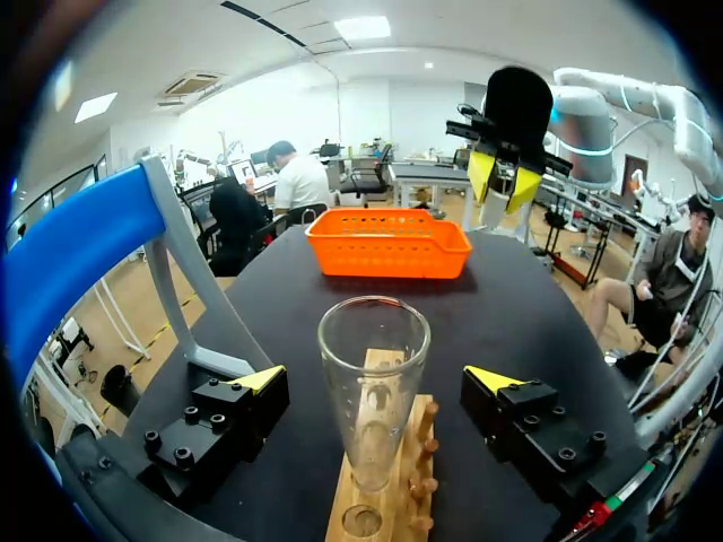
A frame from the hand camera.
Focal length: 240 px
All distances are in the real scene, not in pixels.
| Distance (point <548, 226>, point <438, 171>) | 2.5 m. |
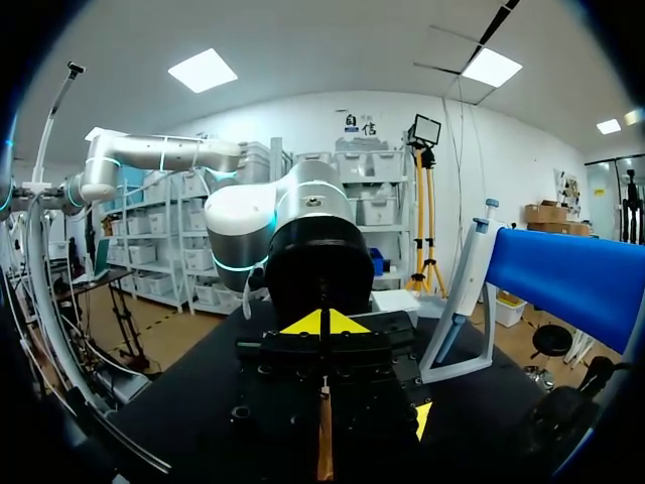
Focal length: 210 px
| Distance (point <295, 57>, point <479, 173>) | 2.5 m. |
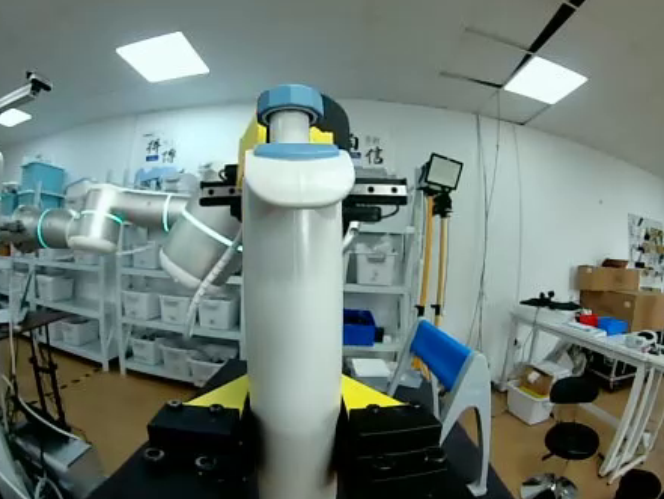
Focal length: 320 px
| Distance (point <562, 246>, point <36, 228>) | 4.0 m. |
